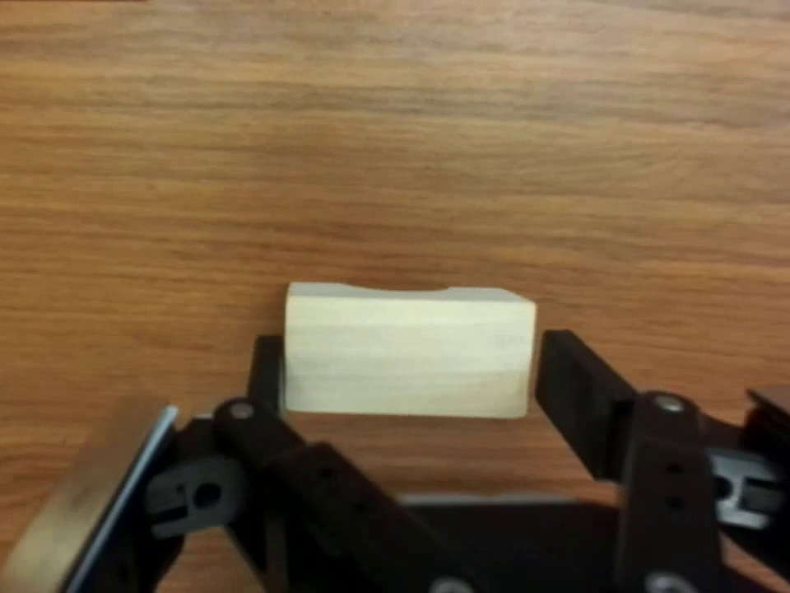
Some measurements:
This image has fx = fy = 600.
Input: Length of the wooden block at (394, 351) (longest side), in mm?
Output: 64 mm
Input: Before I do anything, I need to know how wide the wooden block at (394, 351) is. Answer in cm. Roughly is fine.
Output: 3 cm
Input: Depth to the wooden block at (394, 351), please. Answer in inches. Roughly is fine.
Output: 6 in
